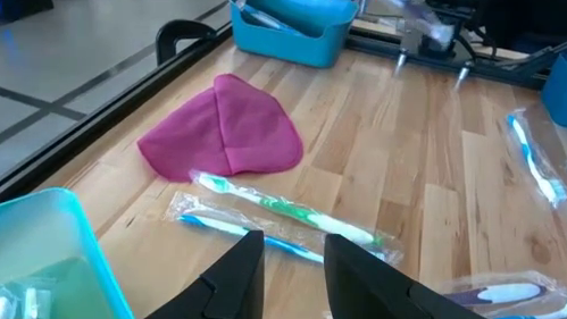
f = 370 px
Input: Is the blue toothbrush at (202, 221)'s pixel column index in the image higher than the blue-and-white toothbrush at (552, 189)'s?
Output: no
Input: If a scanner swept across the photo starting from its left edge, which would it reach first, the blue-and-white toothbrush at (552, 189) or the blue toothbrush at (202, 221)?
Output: the blue toothbrush
